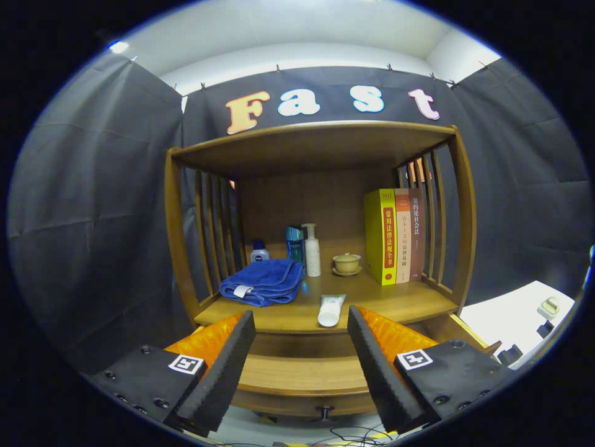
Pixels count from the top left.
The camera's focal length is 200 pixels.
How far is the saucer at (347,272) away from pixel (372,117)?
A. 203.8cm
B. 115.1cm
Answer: B
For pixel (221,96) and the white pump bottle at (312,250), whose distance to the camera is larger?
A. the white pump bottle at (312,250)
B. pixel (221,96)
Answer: B
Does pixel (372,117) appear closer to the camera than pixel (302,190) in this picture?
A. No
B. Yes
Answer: A
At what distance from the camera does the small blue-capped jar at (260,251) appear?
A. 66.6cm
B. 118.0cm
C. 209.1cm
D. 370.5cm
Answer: A
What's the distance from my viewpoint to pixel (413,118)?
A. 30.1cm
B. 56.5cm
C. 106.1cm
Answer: C
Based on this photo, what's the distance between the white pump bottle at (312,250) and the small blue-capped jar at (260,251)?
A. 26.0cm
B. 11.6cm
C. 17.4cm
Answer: C
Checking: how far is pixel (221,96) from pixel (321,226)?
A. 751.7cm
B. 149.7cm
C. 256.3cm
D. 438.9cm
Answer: B
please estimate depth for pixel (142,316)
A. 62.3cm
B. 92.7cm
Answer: A
